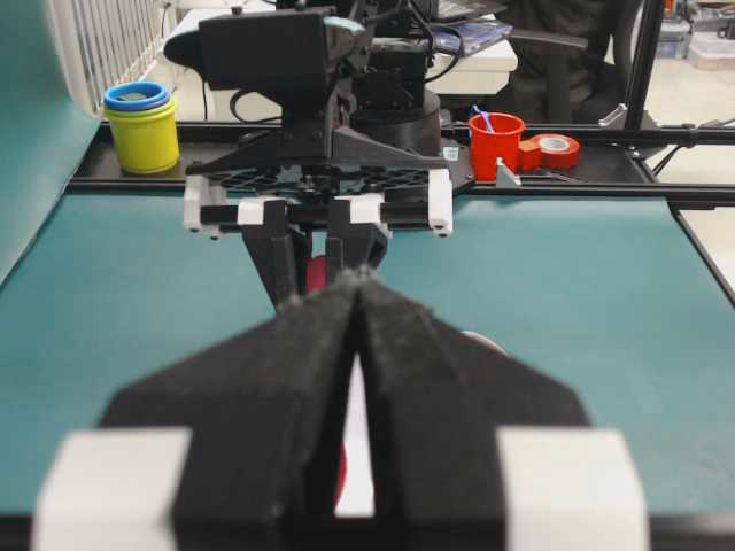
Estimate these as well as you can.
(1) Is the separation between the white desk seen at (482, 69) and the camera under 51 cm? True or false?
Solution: false
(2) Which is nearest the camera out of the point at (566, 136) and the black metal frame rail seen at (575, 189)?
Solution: black metal frame rail seen at (575, 189)
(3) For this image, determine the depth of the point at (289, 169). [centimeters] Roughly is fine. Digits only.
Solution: 38
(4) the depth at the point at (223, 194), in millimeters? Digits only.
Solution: 391
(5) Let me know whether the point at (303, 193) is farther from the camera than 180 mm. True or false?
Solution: true
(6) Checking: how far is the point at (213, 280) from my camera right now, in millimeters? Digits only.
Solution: 661
